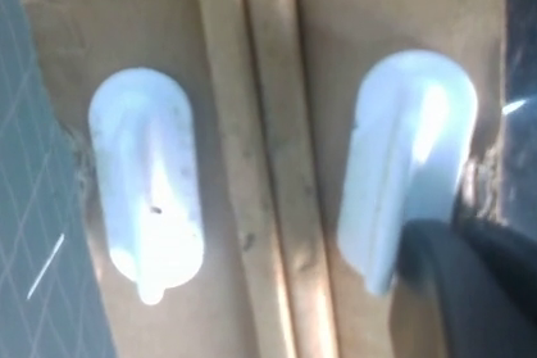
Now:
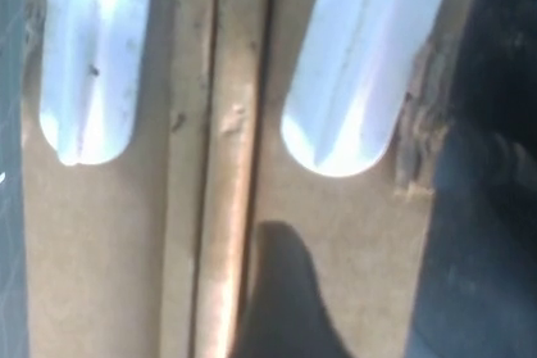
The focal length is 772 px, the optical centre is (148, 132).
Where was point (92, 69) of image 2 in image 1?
[155, 209]
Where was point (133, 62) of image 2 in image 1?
[191, 188]
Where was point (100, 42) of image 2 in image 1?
[155, 180]
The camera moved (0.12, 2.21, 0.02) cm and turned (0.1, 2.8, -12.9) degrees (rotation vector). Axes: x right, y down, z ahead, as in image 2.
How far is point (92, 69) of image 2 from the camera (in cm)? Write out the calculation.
Same point in image 1: (155, 209)
Lens distortion: small
Without the rotation = (155, 209) rotated by (-0.1, -2.8, 12.9) degrees = (100, 206)
Parallax in y = 206 − 69 = 137 px
Pixels from centre = 206 − 132 = 74 px
Depth = (focal length × move down − pixels from centre × move ahead) / parallax = (772 × 2.21 − 74 × 0.02) / 137 = (1706.12 − 1.48) / 137 = 1704.64 / 137 = 12.4 cm
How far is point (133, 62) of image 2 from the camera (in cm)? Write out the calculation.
Same point in image 1: (191, 188)
Lens distortion: small
Without the rotation = (191, 188) rotated by (-0.1, -2.8, 12.9) degrees = (140, 193)
Parallax in y = 193 − 62 = 131 px
Pixels from centre = 193 − 132 = 61 px
Depth = (focal length × move down − pixels from centre × move ahead) / parallax = (772 × 2.21 − 61 × 0.02) / 131 = (1706.12 − 1.22) / 131 = 1704.9 / 131 = 13.0 cm
